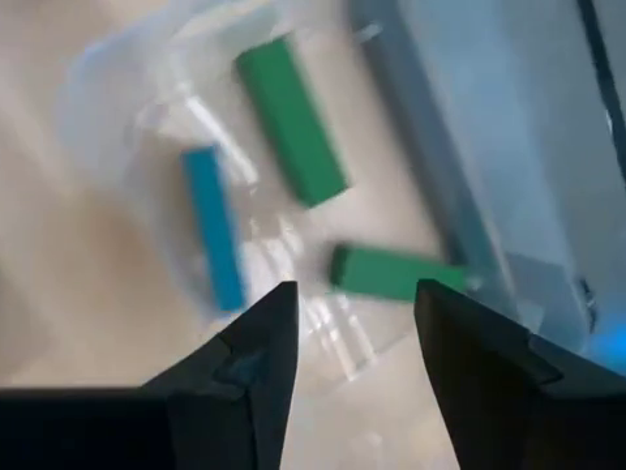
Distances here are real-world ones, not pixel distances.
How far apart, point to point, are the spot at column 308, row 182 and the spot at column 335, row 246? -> 0.043 metres
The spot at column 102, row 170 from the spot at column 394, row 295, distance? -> 0.151 metres
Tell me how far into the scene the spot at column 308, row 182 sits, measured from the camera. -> 0.199 metres
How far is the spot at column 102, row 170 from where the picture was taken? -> 0.184 metres
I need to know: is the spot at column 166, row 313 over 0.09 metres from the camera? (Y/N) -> Y
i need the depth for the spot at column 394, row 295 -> 0.219 metres
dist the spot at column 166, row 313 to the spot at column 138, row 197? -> 0.056 metres
